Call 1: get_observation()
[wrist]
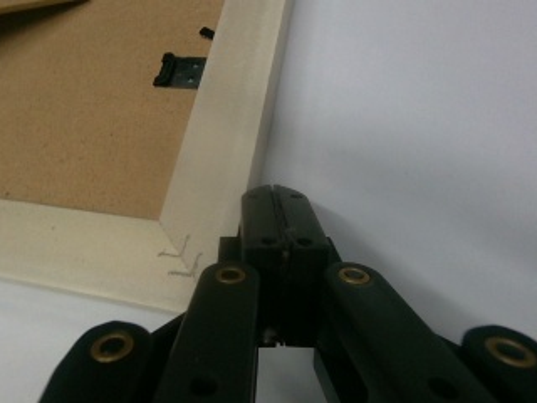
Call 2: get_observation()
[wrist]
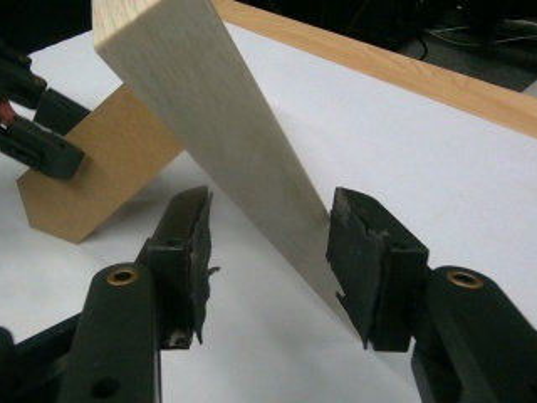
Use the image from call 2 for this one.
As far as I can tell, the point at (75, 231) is twenty-four centimetres from the camera.
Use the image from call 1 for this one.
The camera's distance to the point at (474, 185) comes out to twelve centimetres.
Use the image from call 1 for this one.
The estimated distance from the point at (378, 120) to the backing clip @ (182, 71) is eight centimetres.
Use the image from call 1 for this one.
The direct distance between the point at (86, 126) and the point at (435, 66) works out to fourteen centimetres.
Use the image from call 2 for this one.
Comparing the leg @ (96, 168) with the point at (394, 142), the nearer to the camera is the leg @ (96, 168).
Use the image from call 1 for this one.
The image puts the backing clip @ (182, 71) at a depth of fifteen centimetres.
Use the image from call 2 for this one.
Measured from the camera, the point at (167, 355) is twenty centimetres away.
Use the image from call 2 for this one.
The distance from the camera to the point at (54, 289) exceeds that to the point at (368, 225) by fifteen centimetres.
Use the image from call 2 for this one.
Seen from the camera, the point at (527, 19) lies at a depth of one hundred seventy-nine centimetres.
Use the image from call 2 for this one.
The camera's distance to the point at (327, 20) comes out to one hundred sixty-eight centimetres.
